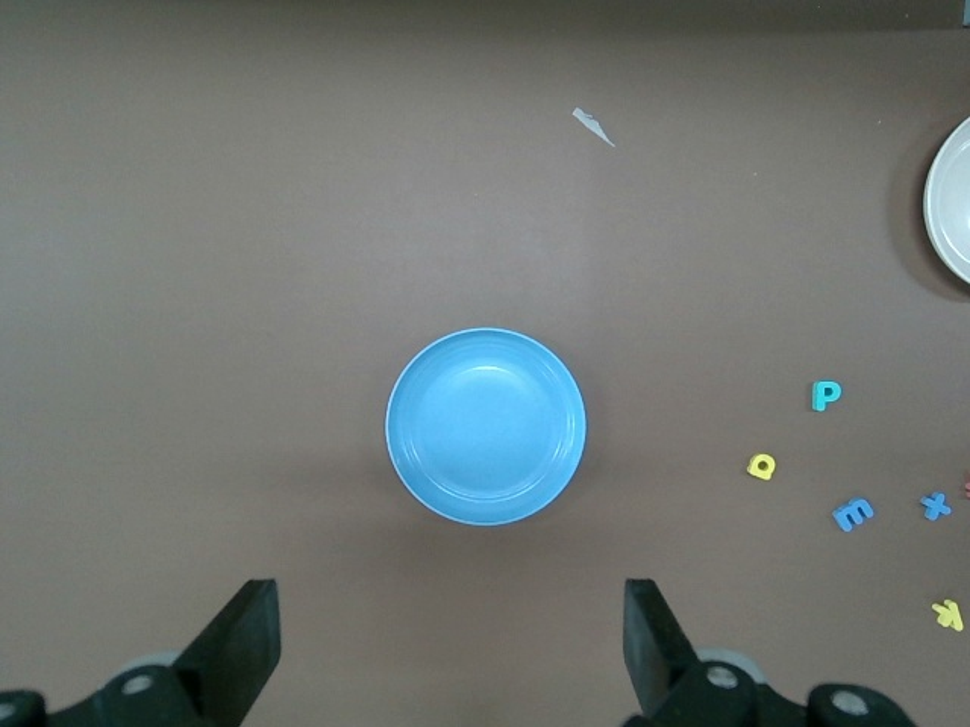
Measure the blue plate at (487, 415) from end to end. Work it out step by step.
Actual size: about 19.7 cm
Opposite edges: (385, 427), (585, 427)
Size in the image = 585 - 385 = 200 px
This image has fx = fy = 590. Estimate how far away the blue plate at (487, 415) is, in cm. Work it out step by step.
Distance from the camera = focal length * actual size / size in the image = 590 * 19.7 / 200 = 58.1 cm
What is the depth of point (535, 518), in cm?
61.2
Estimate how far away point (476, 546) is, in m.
0.613
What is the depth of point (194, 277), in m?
0.589
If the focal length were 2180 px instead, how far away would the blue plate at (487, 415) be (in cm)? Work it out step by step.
Distance from the camera = focal length * actual size / size in the image = 2180 * 19.7 / 200 = 214.7 cm
